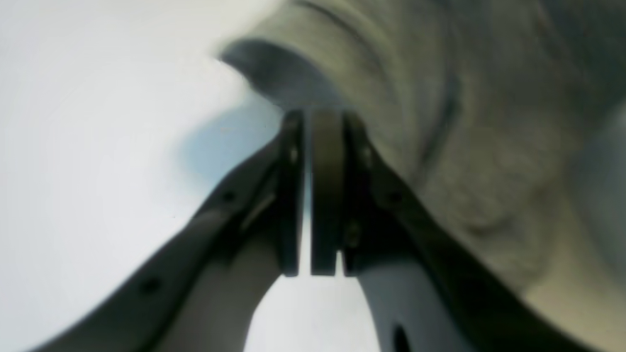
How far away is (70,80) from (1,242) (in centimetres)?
9.0

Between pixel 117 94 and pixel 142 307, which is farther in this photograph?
pixel 117 94

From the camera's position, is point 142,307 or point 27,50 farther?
point 27,50

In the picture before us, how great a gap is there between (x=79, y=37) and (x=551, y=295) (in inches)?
11.29

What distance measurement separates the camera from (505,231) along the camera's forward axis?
187 millimetres

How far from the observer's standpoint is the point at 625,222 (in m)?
0.203

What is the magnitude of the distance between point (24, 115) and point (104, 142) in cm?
4.7

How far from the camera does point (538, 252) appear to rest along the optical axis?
0.622 ft

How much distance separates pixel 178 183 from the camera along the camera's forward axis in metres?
0.201

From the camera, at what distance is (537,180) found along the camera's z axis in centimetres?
19.4

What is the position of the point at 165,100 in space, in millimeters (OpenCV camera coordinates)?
(-81, -42, 211)

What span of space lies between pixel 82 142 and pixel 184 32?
0.082 metres

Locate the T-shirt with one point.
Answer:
(460, 77)

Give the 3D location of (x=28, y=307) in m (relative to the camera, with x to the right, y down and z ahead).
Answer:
(-0.135, 0.062, 0.186)

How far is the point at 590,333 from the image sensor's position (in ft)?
0.622

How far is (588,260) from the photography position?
0.197 metres

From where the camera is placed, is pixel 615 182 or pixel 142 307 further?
pixel 615 182

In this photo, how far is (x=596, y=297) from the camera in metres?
0.195
